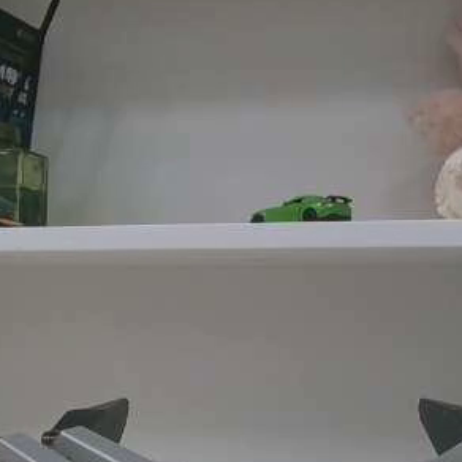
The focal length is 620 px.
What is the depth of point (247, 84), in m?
0.68
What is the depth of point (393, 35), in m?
0.65
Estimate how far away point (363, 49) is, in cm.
65.5
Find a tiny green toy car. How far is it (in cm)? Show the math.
Pixel: (309, 208)
Endpoints: (263, 209), (350, 207)
Span in the image = √((350 − 263)² + (209 − 207)²) = 87 px
Actual span ≈ 6.7 cm
Distance = focal length × actual span / span in the image = 620 × 6.7 / 87 = 47.7 cm
